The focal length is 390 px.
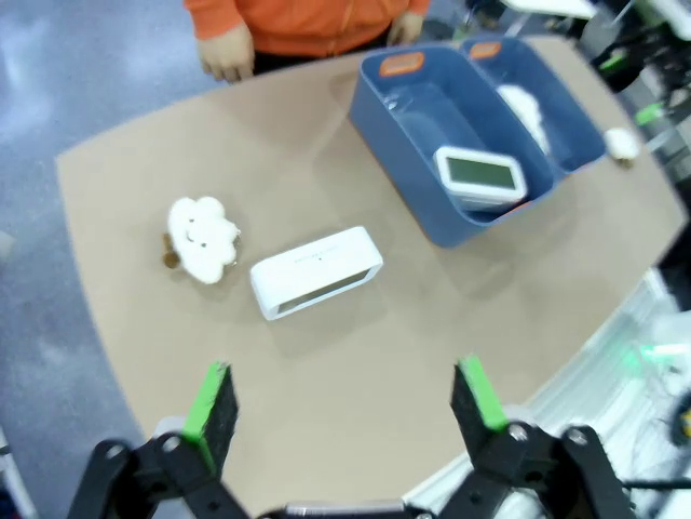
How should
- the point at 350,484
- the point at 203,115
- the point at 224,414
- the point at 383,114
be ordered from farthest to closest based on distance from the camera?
the point at 203,115 → the point at 383,114 → the point at 350,484 → the point at 224,414

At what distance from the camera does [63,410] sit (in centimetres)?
107.7

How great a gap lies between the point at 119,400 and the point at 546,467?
1.408m

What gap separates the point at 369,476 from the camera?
39.9 centimetres

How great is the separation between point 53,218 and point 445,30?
1.819 metres

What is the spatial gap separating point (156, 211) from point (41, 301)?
1191 mm

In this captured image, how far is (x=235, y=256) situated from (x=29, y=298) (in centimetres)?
130.7

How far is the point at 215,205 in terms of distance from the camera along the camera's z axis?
1.389 ft

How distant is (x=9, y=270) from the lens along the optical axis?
115.9 centimetres

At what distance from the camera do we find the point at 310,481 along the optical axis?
1.258ft

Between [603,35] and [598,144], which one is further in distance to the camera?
[603,35]

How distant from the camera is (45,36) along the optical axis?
1496 millimetres

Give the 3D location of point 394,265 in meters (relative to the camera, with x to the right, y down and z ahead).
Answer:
(0.062, 0.000, 0.489)

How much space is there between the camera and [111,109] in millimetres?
1454

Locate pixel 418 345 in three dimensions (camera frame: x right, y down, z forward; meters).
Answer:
(0.089, 0.097, 0.463)

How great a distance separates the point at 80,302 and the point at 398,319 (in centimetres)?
127.6

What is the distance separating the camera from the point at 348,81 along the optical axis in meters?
0.574

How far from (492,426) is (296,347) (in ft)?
1.148

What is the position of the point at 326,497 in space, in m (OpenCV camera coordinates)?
(-0.020, 0.256, 0.380)

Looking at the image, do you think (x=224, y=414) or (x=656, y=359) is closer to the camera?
(x=224, y=414)

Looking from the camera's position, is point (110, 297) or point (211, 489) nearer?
point (211, 489)

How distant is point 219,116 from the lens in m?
0.501

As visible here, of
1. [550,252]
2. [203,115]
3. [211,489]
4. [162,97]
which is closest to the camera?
[211,489]
